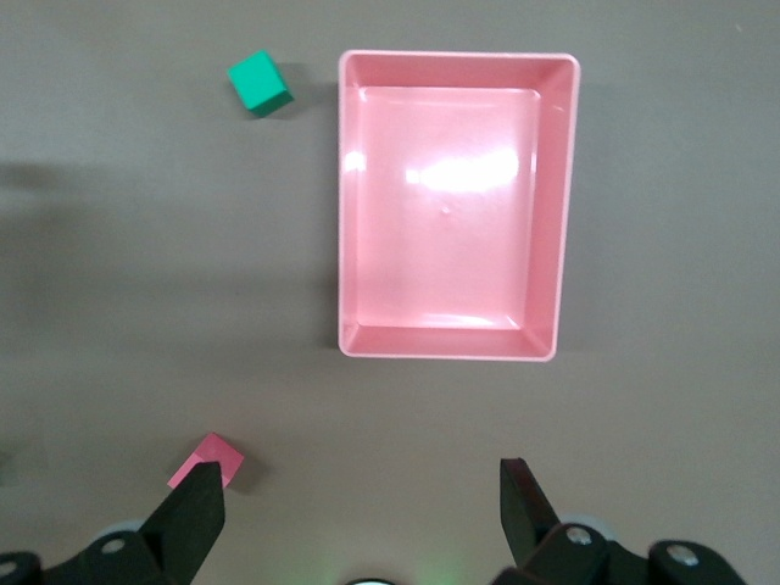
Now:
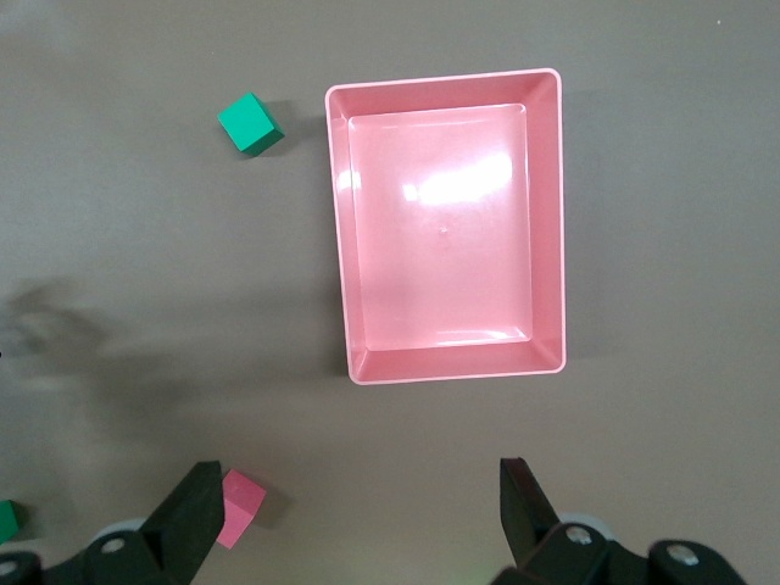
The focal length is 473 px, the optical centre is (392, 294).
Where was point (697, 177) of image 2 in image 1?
[701, 181]
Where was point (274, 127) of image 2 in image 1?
[285, 89]
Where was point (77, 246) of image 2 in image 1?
[71, 192]
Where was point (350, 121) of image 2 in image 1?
[362, 91]
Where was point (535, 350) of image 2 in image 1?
[526, 338]
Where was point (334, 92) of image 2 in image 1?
[350, 56]
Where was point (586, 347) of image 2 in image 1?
[575, 341]
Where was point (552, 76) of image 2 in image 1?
[571, 63]
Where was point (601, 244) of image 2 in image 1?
[600, 239]
